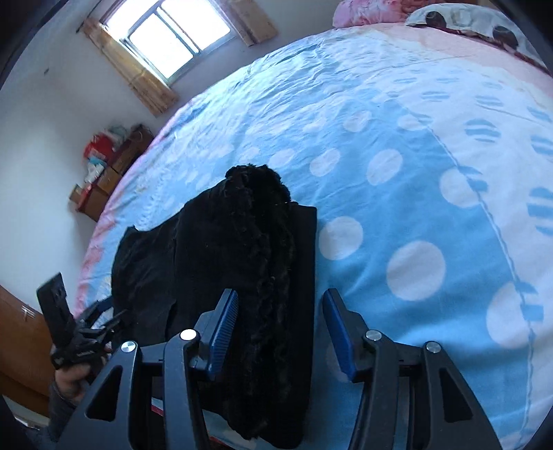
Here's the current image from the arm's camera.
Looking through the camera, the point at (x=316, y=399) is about 3.3 in away.
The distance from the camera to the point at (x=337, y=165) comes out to 6.1 in.
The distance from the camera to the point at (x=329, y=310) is 3.7 in.
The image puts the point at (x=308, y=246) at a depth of 4.9 in.
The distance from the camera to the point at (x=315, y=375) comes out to 3.6 in.
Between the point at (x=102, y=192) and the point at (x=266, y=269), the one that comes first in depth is the point at (x=266, y=269).
